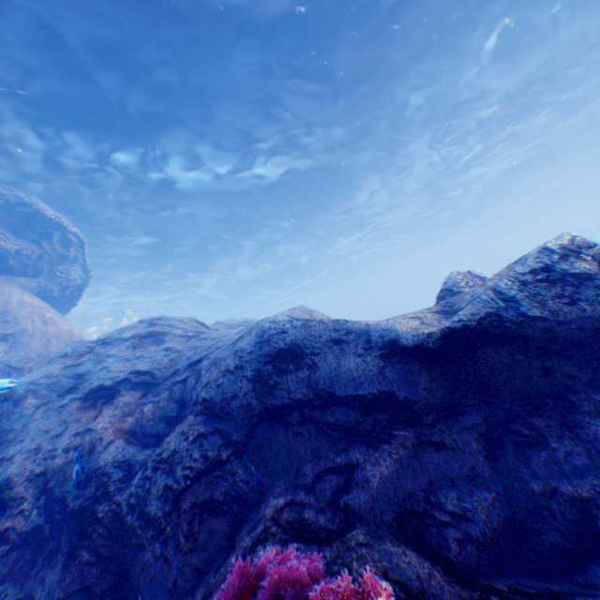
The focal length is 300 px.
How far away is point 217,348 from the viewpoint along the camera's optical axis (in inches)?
224

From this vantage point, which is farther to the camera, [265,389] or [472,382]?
[265,389]

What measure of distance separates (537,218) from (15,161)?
63.1 m

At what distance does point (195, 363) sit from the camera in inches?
223

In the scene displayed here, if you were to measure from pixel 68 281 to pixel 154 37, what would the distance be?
9385 millimetres

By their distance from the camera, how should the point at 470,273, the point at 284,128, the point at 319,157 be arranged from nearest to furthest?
the point at 470,273 → the point at 284,128 → the point at 319,157

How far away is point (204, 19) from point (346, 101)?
6309 mm

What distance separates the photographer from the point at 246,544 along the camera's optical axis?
2877 mm

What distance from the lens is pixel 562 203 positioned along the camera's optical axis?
143 ft

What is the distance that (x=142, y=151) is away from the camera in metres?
11.9

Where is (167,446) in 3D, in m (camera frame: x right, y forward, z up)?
(-1.67, 3.77, -1.85)

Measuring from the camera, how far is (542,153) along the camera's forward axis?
77.5 ft

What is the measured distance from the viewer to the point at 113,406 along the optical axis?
16.8ft

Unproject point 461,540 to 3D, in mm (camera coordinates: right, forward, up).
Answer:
(1458, 2705, -2168)

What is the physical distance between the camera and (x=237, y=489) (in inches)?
140

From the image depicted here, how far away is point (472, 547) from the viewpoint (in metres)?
2.69

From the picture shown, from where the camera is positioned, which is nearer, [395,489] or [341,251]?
[395,489]

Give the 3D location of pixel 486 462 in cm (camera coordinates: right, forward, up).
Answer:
(200, 323, -175)

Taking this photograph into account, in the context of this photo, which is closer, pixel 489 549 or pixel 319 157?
pixel 489 549

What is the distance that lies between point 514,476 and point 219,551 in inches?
126

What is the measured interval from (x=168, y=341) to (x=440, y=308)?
18.8 ft

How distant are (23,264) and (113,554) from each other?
11.5 meters

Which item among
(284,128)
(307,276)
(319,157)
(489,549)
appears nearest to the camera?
(489,549)
